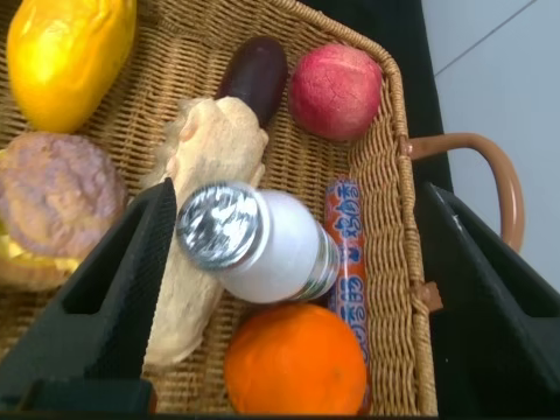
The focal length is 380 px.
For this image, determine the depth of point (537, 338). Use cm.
Point (537, 338) sits about 7.4 cm away.

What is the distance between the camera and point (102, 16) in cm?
Roughly 21.0 cm from the viewpoint.

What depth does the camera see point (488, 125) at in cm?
I'd say 40.2 cm.

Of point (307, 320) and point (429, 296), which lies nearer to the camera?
Point (307, 320) is closer.

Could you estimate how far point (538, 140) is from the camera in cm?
I'd estimate 35.2 cm.

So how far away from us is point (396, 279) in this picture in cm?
Depth: 26.0 cm.

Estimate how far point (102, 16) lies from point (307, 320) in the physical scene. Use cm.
Looks like 20.2 cm.

